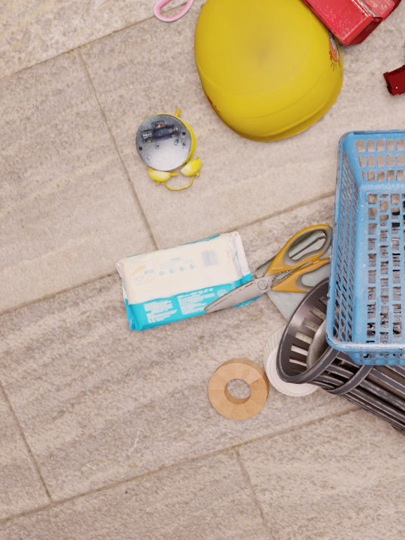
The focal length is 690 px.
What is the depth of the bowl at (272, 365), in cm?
105.7
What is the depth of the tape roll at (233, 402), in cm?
108.9
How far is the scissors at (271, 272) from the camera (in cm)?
100.2
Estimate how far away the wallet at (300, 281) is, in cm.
104.1
